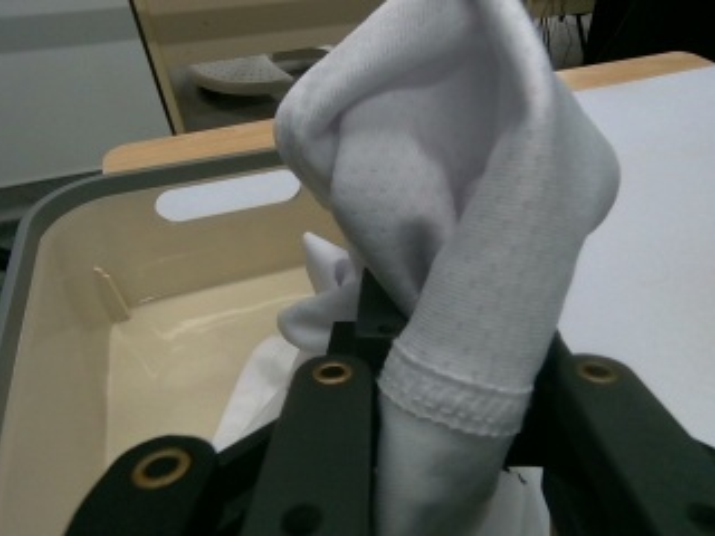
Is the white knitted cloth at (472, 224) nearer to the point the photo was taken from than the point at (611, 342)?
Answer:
Yes
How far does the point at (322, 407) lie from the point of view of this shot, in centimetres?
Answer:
About 6.7 cm
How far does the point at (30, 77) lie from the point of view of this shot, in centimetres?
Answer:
About 125.2 cm
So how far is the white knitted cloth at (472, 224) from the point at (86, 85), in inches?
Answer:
About 59.4 in
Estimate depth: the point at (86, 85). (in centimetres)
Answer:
About 130.6 cm
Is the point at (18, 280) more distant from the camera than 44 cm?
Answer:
No
